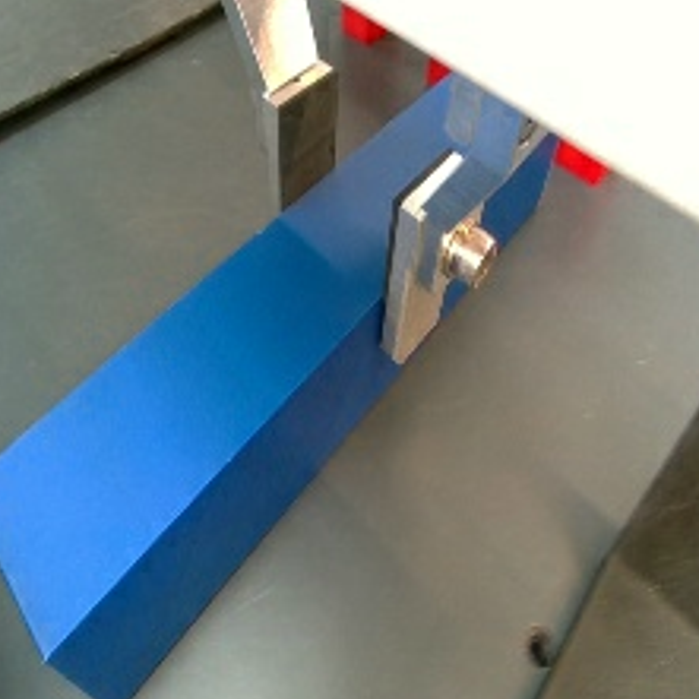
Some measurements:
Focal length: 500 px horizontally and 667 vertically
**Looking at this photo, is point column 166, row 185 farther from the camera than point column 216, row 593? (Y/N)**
Y

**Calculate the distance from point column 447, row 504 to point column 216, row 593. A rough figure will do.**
7 cm

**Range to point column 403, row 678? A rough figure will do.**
12 cm

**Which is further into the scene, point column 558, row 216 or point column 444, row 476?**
point column 558, row 216

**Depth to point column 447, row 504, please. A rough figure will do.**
14 cm

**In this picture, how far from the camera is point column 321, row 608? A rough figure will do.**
13 cm

